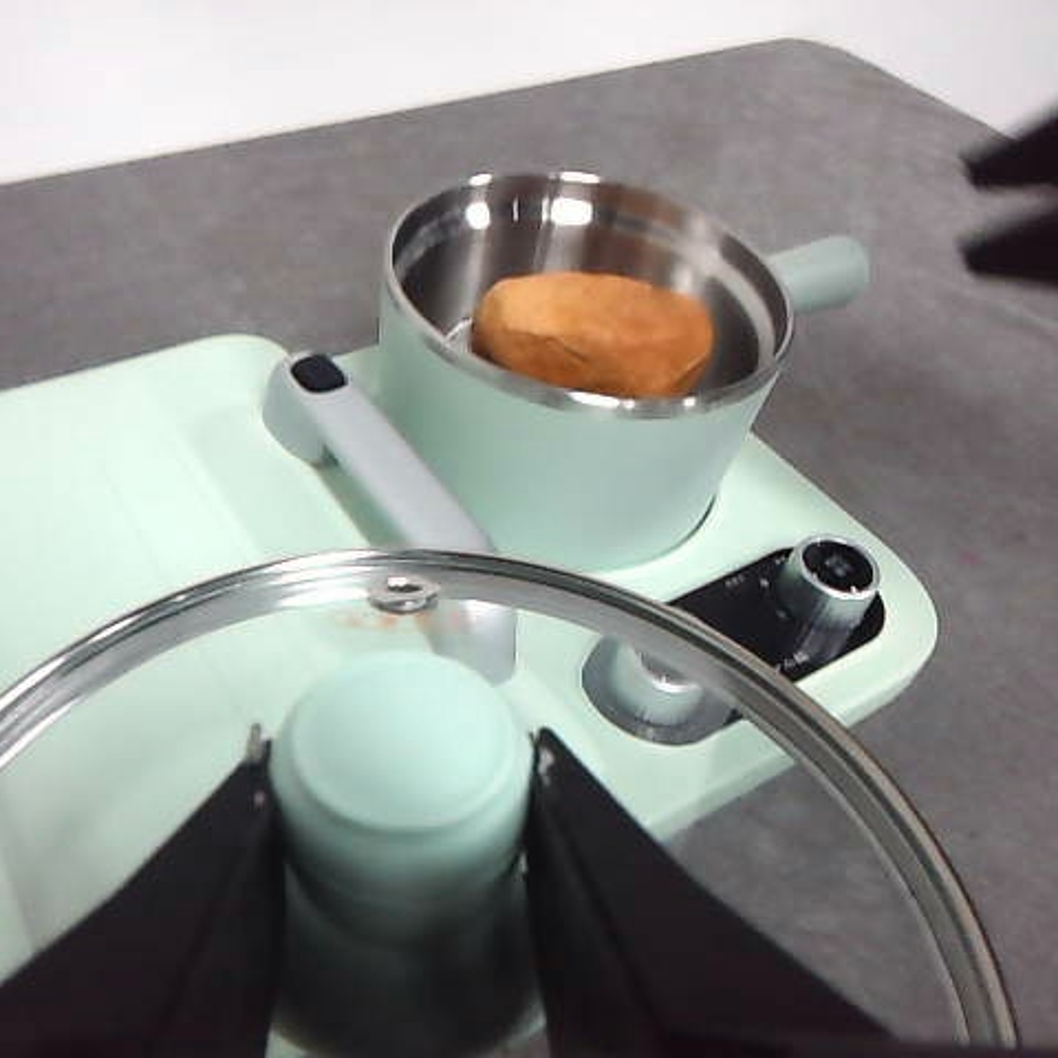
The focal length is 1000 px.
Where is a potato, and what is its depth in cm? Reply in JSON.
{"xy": [596, 331], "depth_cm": 37.3}
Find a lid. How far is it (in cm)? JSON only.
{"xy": [389, 818], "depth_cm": 10.2}
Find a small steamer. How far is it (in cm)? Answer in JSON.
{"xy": [587, 441], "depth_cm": 34.3}
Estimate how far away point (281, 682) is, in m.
0.191
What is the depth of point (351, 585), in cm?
19.1
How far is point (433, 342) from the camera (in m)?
0.349
